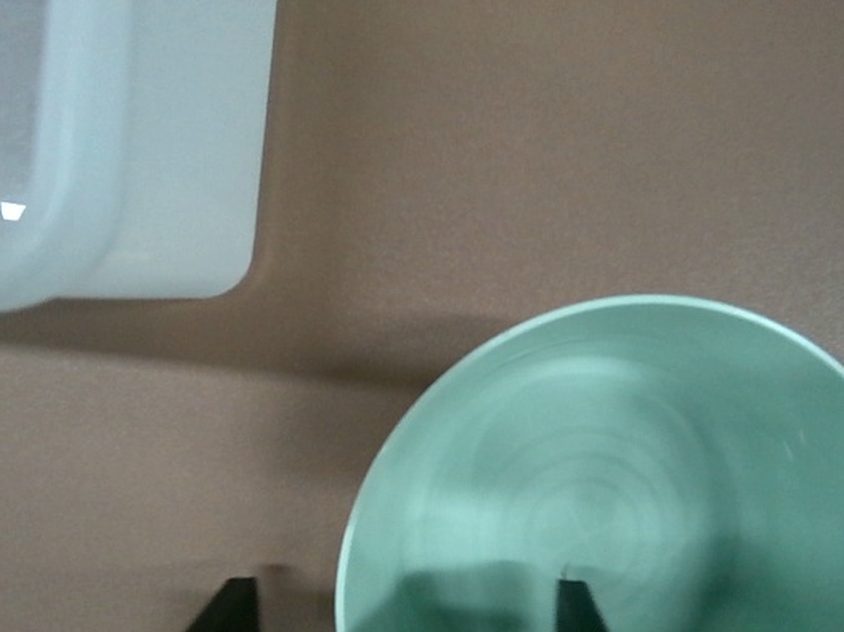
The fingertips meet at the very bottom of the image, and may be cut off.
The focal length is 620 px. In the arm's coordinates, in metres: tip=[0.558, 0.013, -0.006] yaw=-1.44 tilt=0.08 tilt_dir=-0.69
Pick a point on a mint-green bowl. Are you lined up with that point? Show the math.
Mint-green bowl: at (649, 531)
Going straight down, the gripper lands at: (405, 626)
Gap right in the picture ≈ 0.067 m
Gap up in the picture ≈ 0.023 m
Picture right, in the arm's axes = (cos(yaw), sin(yaw)) = (cos(-1.44), sin(-1.44)) = (0.130, -0.991)
Picture up, in the arm's axes = (-sin(yaw), cos(yaw)) = (0.991, 0.130)
Move = gap right · picture right + gap up · picture up = 0.067 · (0.130, -0.991) + 0.023 · (0.991, 0.130) = (0.032, -0.063) m
Goal = tip + move = (0.558, 0.013) + (0.032, -0.063) = (0.590, -0.050) m
Length of the move = √(0.032² + (-0.063)²) = 0.071 m
Lined up (within 0.02 m)? 0.071 ≥ 0.02, so no
